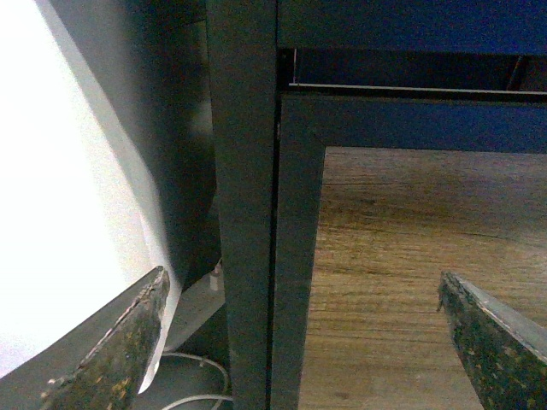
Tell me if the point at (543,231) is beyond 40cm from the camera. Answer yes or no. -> no
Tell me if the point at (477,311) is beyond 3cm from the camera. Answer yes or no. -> yes
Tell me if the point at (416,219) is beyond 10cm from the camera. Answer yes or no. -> yes
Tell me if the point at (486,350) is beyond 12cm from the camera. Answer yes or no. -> no
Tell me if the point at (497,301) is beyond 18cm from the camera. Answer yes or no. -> no
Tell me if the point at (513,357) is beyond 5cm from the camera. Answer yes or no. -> yes
